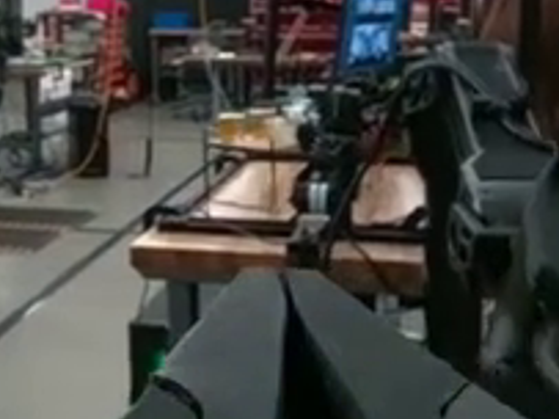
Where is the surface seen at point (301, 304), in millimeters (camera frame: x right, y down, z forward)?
(2, 10, 94)

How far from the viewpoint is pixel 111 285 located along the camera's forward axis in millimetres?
3979

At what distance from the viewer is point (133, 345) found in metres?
2.327

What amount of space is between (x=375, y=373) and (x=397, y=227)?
5.825ft

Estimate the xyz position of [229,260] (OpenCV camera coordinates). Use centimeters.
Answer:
(-9.9, 9.7, 174.1)

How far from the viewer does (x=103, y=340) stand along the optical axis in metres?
3.393

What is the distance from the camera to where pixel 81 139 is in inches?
228.94

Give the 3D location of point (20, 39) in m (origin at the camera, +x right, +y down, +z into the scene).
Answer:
(-1.658, -1.083, 5.551)

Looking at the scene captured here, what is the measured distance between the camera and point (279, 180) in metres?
2.315

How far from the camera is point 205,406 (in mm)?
71

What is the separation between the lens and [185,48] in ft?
18.792

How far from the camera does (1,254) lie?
14.357 feet

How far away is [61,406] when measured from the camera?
9.405 feet
